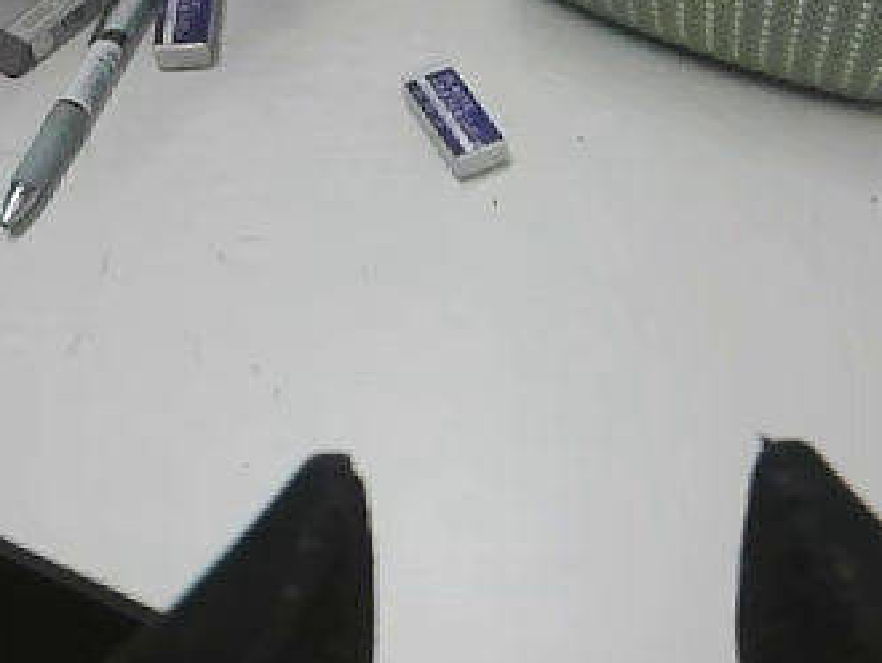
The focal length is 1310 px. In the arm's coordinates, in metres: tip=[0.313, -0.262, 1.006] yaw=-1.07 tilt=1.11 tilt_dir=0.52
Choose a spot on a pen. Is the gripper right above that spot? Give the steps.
Pen: at (76, 129)
Spot straight below the gripper: below the image
Offset right in the image ≈ -0.169 m
Offset up in the image ≈ 0.273 m
Image right, in the arm's axes = (cos(yaw), sin(yaw)) = (cos(-1.07), sin(-1.07)) = (0.480, -0.877)
Image up, in the arm's axes = (-sin(yaw), cos(yaw)) = (0.877, 0.480)
Move = offset right * image right + offset up * image up = -0.169 * (0.480, -0.877) + 0.273 * (0.877, 0.480) = (0.158, 0.279) m
Target = tip + move = (0.313, -0.262) + (0.158, 0.279) = (0.471, 0.017) m
Length of the move = sqrt(0.158^2 + 0.279^2) = 0.321 m
Lined up (within 0.02 m)? 0.321 >= 0.02, so no
